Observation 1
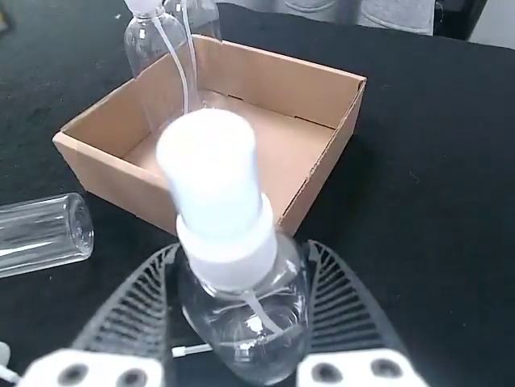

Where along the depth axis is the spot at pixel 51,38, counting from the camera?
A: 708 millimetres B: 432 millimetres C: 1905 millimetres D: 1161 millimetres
B

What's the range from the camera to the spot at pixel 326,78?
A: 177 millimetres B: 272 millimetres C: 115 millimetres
B

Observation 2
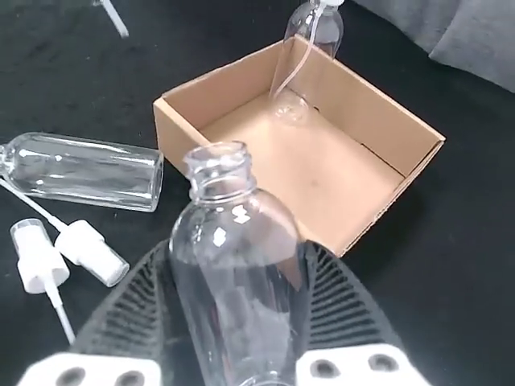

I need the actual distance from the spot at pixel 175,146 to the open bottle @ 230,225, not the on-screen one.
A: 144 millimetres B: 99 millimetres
A

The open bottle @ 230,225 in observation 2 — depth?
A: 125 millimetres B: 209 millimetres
A

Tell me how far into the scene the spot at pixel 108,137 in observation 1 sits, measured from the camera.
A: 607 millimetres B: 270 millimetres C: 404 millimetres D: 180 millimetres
B

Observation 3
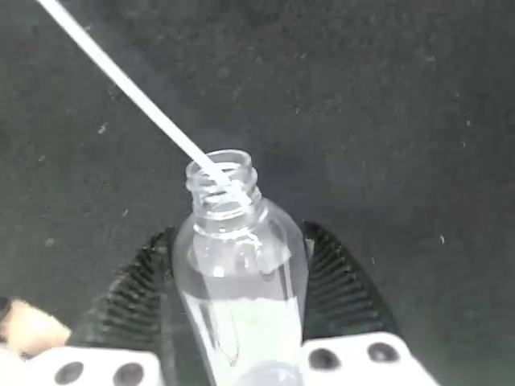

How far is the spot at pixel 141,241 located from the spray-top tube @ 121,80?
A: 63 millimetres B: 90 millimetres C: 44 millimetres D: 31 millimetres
A

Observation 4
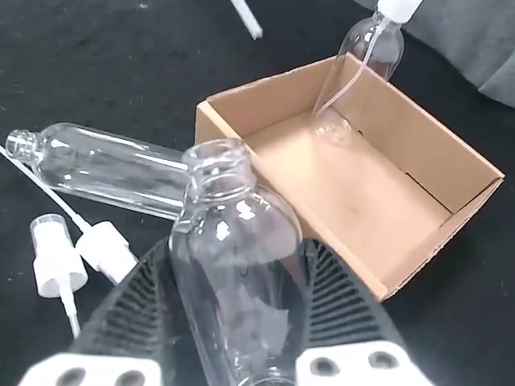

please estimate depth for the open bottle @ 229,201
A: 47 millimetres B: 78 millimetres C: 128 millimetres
C

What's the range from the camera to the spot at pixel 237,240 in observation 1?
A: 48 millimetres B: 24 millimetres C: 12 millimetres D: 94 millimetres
D

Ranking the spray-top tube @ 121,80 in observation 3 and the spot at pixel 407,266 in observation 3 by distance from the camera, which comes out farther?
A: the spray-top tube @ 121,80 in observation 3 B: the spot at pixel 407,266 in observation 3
B

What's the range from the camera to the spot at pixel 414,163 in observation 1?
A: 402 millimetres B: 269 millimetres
B

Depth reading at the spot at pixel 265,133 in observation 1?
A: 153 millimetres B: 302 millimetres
B

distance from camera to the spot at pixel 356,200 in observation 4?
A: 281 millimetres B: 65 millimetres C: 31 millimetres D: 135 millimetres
A

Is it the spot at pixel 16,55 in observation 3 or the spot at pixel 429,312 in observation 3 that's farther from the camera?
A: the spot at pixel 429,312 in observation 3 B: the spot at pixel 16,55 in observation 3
A

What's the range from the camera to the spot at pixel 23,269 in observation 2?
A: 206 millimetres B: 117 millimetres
A

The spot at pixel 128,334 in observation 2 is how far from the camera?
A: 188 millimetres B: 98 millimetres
B

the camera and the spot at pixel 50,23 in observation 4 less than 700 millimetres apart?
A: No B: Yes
B

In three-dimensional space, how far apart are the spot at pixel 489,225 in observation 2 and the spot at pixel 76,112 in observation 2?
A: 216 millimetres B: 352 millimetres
B

